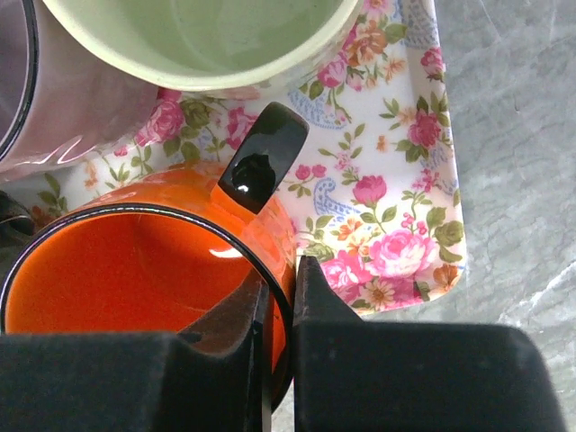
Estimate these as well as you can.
the spot at column 565, row 164 depth (from camera) = 18.0 cm
depth at the spot at column 472, row 19 = 16.8 cm
measured depth of the spot at column 71, row 89 = 11.1 cm
d(the spot at column 81, row 148, the spot at column 565, row 164) = 21.1 cm
closer to camera (the spot at column 536, row 22 vs the spot at column 81, row 148) = the spot at column 81, row 148
